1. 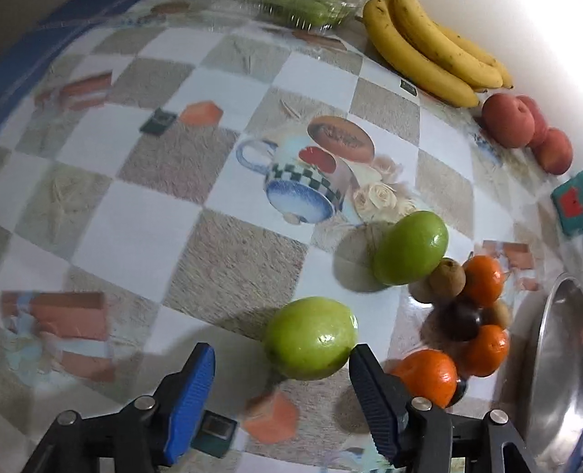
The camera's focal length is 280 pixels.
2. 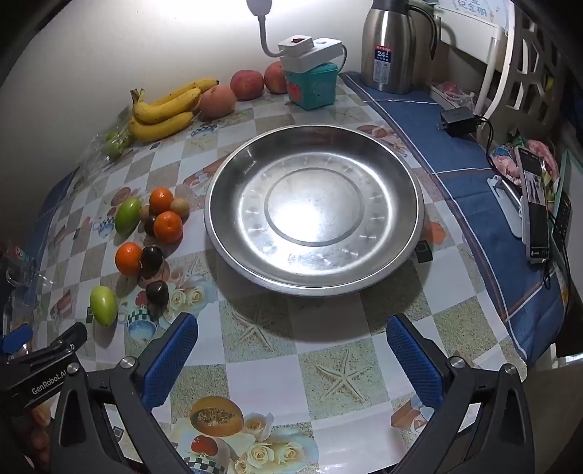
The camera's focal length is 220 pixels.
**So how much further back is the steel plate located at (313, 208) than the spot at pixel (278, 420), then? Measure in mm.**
98 mm.

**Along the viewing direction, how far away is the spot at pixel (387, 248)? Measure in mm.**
204 mm.

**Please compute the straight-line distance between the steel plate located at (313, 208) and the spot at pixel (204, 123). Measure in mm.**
312 mm.

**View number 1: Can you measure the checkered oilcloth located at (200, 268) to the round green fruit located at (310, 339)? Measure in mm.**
72 mm.

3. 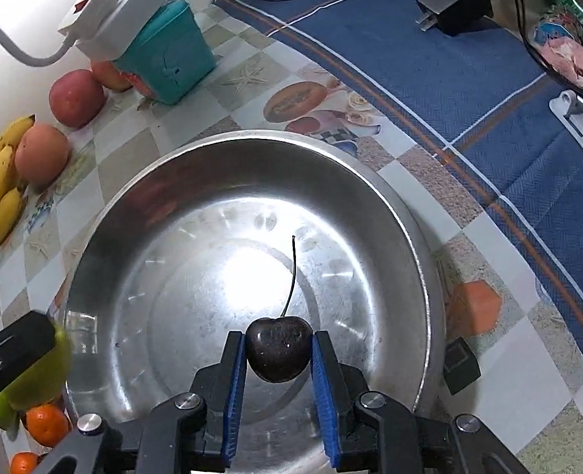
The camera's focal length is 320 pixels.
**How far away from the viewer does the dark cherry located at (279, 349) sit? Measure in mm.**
111 mm.

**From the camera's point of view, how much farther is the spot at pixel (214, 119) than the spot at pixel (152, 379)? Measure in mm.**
74 mm.

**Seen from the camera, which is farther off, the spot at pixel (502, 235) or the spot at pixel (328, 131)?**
The spot at pixel (328, 131).

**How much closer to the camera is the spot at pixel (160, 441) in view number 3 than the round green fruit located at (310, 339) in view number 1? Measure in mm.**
53 mm.

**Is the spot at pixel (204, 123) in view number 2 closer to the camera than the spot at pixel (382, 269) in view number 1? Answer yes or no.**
No.

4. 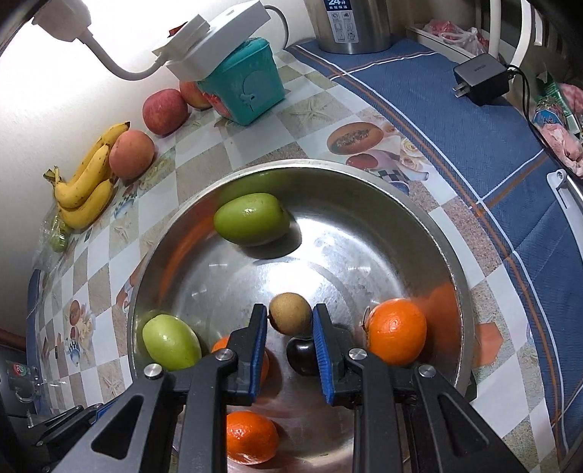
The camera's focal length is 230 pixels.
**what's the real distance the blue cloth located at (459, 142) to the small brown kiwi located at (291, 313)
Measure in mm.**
204 mm.

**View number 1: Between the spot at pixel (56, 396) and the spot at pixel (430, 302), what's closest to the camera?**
The spot at pixel (56, 396).

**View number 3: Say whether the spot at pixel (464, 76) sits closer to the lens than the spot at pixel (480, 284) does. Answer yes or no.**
No.

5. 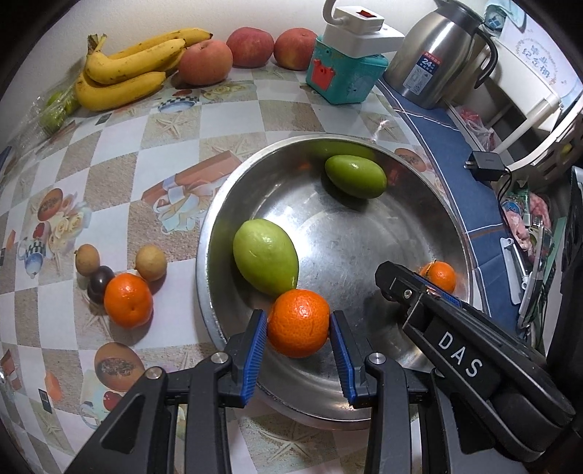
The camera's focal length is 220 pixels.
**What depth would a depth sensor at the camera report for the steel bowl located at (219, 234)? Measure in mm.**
135 mm.

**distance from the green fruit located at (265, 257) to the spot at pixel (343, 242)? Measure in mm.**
78 mm.

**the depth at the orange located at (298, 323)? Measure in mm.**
105 mm.

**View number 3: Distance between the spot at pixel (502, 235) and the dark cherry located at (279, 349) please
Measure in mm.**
142 mm.

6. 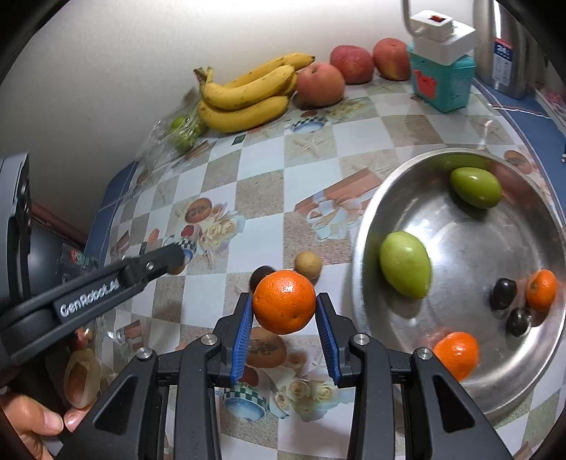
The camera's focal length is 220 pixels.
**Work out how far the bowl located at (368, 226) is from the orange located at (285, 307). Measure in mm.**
88 mm.

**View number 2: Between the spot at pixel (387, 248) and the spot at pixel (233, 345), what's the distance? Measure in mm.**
172 mm.

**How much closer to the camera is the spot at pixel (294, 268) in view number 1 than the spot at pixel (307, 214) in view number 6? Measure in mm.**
58 mm.

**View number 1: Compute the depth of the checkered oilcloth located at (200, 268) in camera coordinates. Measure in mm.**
145 mm.

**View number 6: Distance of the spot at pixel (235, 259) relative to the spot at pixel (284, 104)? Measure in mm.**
237 mm.

